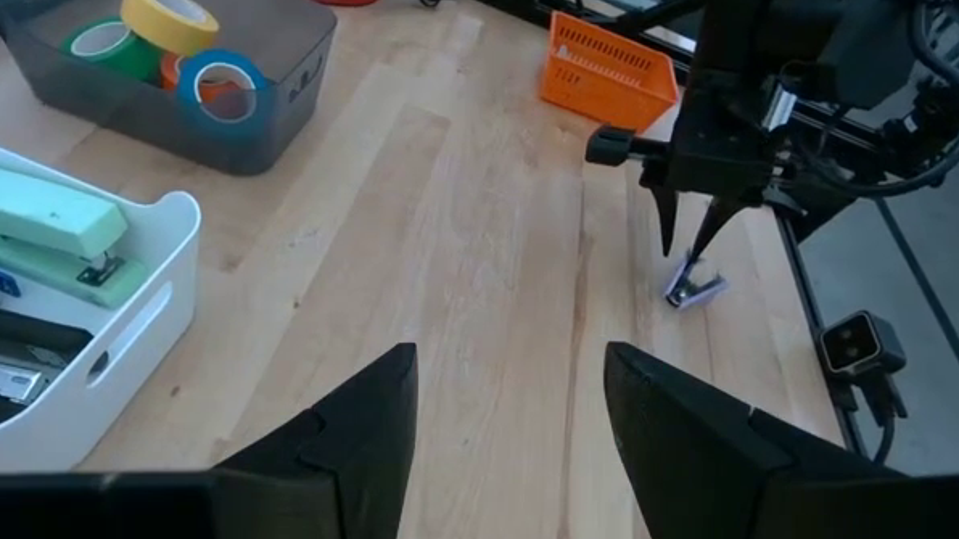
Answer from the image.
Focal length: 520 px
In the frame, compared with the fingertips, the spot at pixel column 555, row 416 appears lower.
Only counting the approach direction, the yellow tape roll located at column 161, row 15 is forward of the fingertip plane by 297 millimeters.
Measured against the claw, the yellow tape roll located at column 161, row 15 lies left.
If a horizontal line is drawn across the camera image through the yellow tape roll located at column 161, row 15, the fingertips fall below it.
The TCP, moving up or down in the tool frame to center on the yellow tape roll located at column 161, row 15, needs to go 99 millimeters up.
